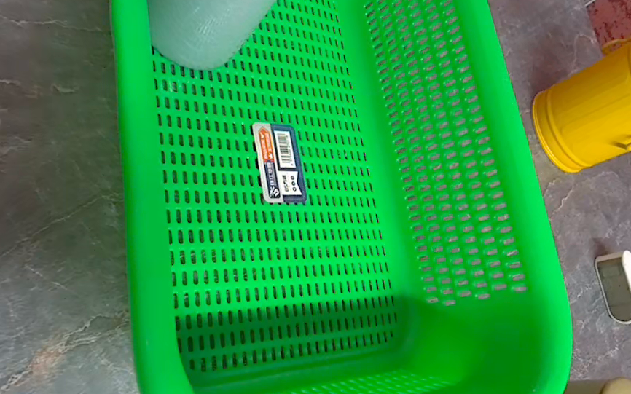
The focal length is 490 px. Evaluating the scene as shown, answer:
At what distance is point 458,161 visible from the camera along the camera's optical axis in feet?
1.182

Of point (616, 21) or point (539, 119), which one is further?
point (616, 21)

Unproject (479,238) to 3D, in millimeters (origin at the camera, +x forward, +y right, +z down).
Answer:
(345, 107, 27)

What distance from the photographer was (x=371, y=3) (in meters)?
0.426

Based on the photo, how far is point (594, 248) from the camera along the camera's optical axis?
561mm

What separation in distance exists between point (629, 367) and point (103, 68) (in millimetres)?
555

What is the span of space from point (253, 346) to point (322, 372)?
1.96 inches

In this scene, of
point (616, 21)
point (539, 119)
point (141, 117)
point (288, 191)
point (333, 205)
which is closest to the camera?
point (141, 117)

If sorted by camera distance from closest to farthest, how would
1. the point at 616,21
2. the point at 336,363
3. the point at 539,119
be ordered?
the point at 336,363
the point at 539,119
the point at 616,21

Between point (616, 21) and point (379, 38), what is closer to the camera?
point (379, 38)

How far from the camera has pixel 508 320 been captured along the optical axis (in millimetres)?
324

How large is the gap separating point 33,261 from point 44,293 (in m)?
0.017

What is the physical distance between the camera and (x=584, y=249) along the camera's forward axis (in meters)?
0.549

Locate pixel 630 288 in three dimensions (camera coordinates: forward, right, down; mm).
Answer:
(524, 307, 86)

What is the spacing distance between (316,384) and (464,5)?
0.264m

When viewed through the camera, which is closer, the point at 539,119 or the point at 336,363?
the point at 336,363

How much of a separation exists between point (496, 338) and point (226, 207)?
0.188 metres

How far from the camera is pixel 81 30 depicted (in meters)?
0.290

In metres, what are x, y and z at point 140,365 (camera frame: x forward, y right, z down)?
(0.161, -0.061, 0.055)

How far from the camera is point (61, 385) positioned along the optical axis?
0.225 meters

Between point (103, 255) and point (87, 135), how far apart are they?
6.7 cm

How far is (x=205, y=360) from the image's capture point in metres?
0.268

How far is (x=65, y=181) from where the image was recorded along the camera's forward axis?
0.256 m
